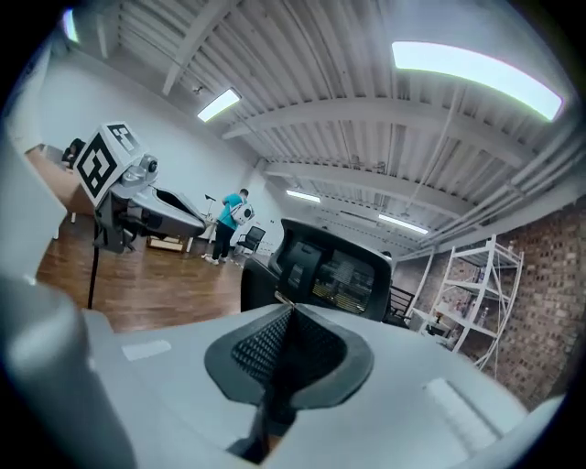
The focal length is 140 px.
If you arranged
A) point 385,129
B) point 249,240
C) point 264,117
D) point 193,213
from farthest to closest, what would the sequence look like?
point 249,240 > point 264,117 > point 385,129 > point 193,213

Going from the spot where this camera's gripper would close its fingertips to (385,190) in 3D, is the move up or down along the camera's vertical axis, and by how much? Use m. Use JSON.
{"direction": "up", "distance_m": 0.925}

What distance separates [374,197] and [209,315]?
432.4 centimetres

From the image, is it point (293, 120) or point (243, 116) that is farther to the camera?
point (243, 116)

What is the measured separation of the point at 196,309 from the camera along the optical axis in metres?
1.269

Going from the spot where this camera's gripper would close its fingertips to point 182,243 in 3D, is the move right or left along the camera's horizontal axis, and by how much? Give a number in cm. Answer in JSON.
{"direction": "left", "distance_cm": 228.2}

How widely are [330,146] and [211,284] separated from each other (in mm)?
3249

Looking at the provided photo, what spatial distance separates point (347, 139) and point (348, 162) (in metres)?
0.650

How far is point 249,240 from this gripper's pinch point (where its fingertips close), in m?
4.183

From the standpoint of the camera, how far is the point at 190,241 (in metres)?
2.521

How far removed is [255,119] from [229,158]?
1.530 metres

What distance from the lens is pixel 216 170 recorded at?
3.157 m

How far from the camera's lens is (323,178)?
307.5 cm

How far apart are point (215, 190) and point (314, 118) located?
119.69 inches

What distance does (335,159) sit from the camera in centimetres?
274.9

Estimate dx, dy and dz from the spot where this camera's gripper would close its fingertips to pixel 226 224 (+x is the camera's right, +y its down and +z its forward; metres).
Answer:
(-1.361, -0.244, 2.540)

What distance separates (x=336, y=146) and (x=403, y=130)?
1237mm

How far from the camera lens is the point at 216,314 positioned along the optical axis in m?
1.369

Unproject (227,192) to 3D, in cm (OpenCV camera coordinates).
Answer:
(-190.6, -118.9, 366.5)

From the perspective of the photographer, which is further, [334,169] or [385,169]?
[334,169]

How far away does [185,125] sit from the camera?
209.1 centimetres

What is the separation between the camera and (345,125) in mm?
1766

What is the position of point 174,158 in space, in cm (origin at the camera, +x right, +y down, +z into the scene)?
(-262.3, -167.5, 224.6)

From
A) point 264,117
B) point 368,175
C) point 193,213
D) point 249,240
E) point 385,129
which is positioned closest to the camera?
point 193,213

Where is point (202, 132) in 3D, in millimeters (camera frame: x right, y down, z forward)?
(-2127, -2379, 2451)

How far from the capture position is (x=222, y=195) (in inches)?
140.55

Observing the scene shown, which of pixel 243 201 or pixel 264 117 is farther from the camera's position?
pixel 243 201
